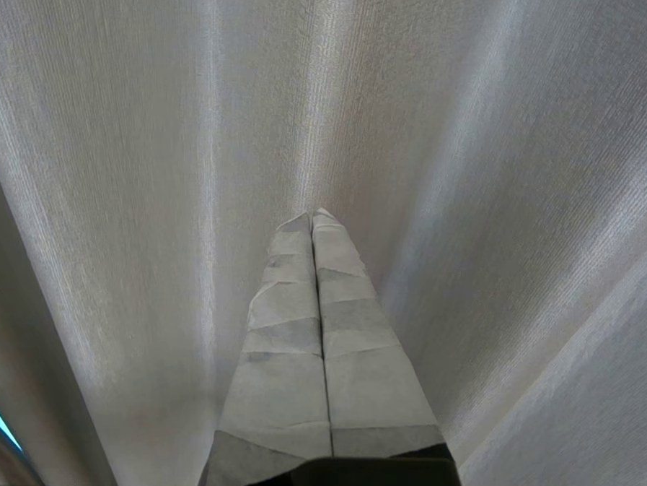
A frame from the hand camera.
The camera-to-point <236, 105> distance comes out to 0.419 m.
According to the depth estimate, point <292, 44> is 0.386 m from the camera.
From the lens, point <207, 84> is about 0.401 m away.
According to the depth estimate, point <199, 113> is 0.415 m from the camera.
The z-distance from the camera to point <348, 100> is 0.417 m.
